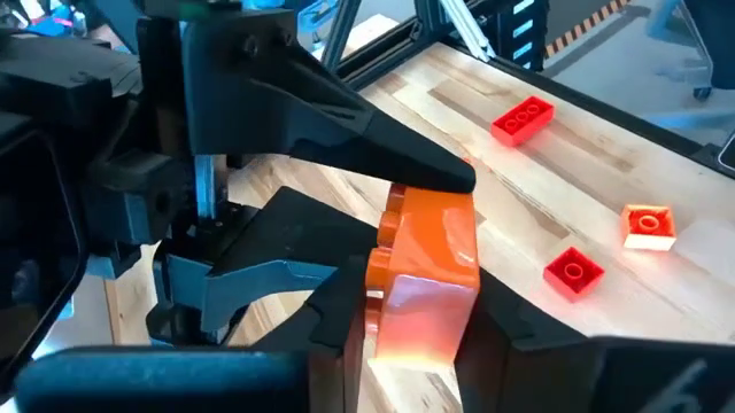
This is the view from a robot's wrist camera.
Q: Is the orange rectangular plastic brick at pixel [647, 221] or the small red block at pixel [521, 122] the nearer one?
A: The orange rectangular plastic brick.
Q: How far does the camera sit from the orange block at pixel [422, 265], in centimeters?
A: Approx. 8.2 centimeters.
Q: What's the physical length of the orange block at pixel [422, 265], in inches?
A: Approx. 1.9 inches.
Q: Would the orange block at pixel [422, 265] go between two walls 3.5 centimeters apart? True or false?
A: True.
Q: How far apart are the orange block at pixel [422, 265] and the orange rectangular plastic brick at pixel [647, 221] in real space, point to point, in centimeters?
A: Approx. 30.9 centimeters.
